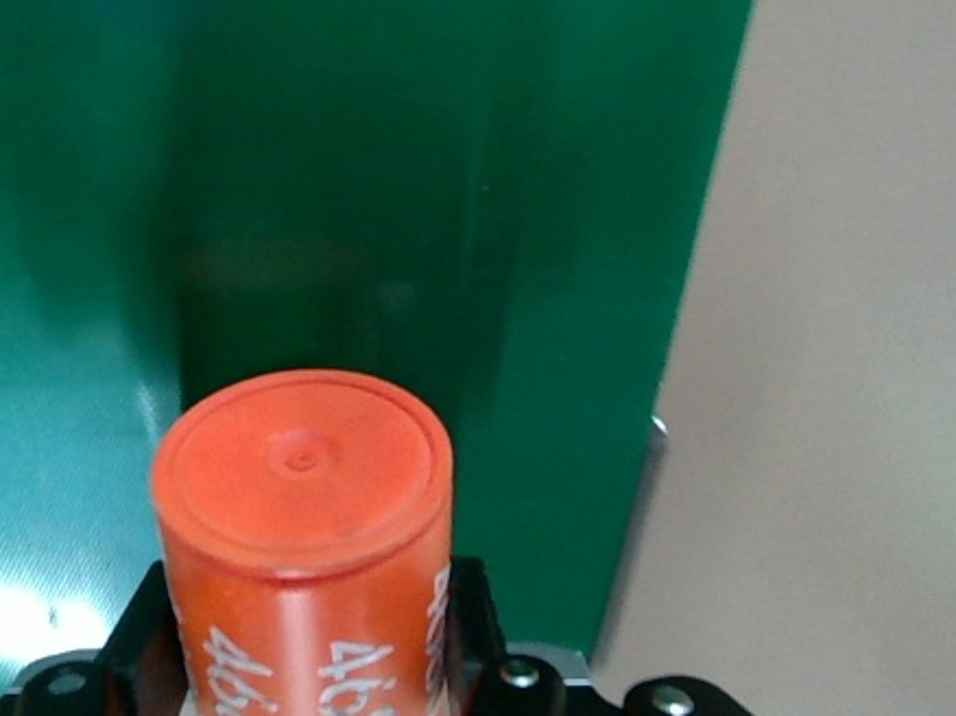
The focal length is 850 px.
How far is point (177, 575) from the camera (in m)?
0.12
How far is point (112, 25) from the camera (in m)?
0.13
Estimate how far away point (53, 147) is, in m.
0.14
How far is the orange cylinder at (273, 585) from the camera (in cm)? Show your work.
Actual size ≈ 4.0 cm
Edges: (169, 585), (446, 585)
Size in pixels = 446 - 169 = 277 px
Distance = focal length · actual size / size in pixels = 850 · 4.0 / 277 = 12.3 cm
